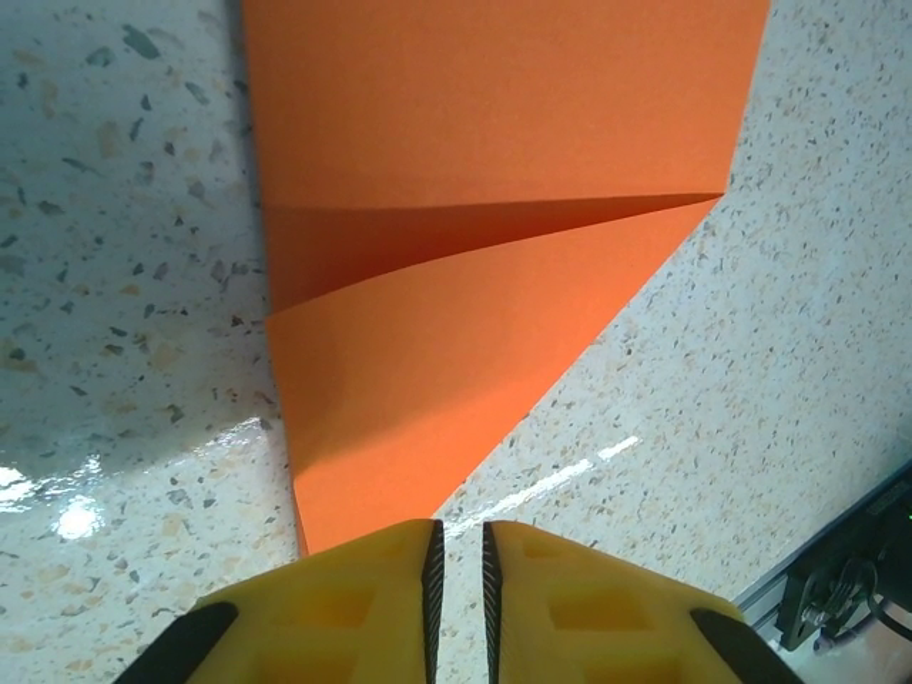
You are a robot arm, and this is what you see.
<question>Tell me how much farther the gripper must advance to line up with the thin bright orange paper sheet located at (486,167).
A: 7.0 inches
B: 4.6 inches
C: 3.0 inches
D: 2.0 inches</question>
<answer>D</answer>
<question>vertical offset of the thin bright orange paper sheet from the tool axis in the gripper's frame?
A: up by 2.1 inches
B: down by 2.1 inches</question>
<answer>A</answer>
